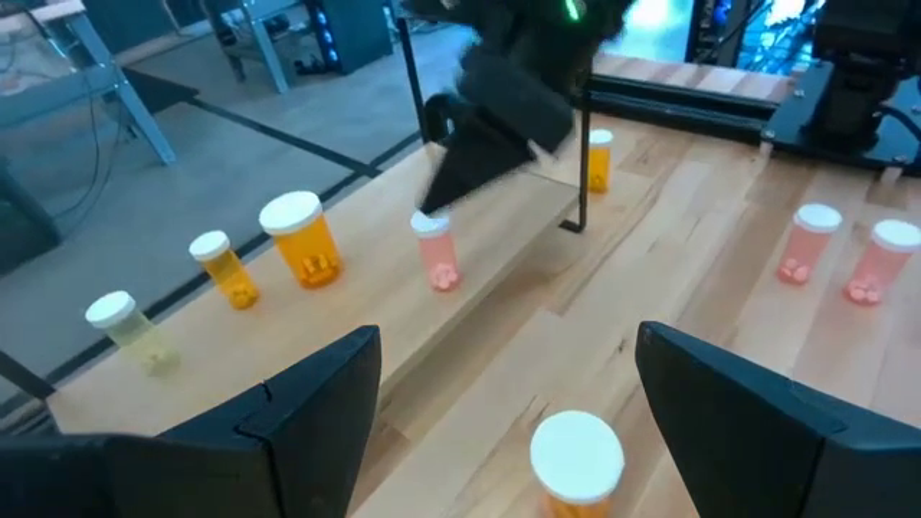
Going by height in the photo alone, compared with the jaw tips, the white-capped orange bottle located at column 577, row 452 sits lower.
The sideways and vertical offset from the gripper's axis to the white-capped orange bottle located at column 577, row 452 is 1.8 inches to the right and 4.4 inches down.
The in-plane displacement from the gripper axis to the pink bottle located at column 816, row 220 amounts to 9.5 inches to the right and 1.1 inches down.
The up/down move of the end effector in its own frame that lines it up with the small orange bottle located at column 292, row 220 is 1.2 inches down.
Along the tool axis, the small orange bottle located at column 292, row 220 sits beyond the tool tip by 8.9 inches.
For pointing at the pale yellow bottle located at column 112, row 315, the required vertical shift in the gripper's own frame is down.
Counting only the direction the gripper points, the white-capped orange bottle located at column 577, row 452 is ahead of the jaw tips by 3.4 inches.
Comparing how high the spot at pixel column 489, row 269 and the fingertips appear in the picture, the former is higher.
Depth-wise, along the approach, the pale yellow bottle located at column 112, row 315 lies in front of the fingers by 6.6 inches.
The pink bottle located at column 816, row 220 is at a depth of 13.0 inches.
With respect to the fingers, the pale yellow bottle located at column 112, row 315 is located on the left.
